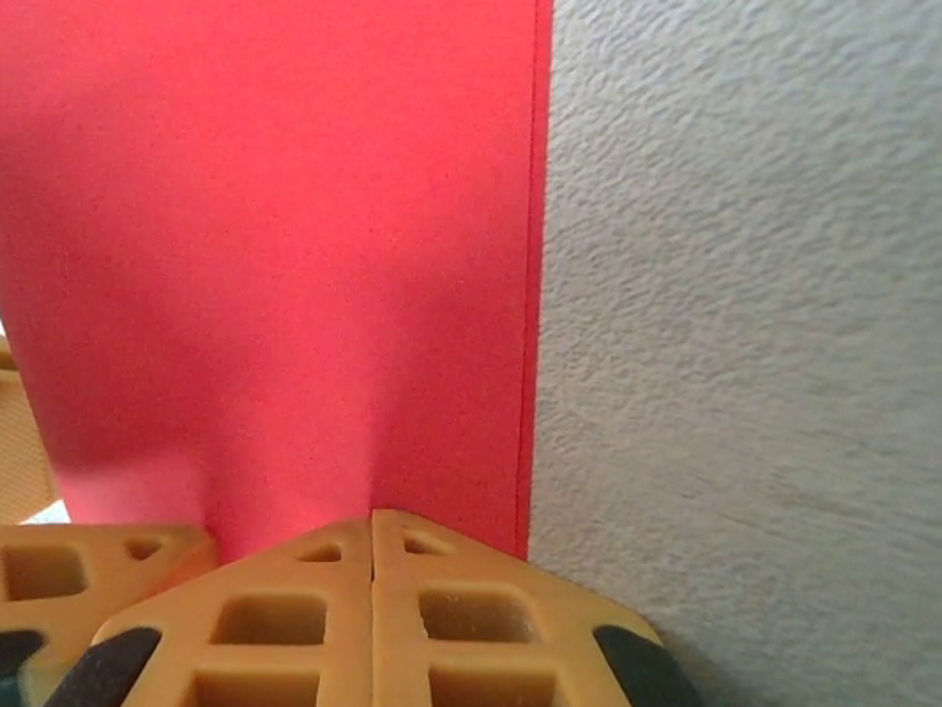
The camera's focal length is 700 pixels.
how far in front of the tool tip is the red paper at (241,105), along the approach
Counting only the direction the gripper points, the red paper is ahead of the jaw tips by 0.009 m.
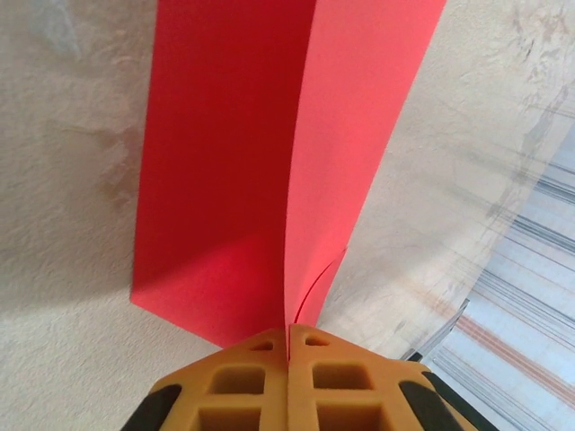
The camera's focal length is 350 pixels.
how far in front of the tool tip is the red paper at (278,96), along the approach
Counting only the direction the gripper points, the red paper is ahead of the jaw tips by 0.021 m.
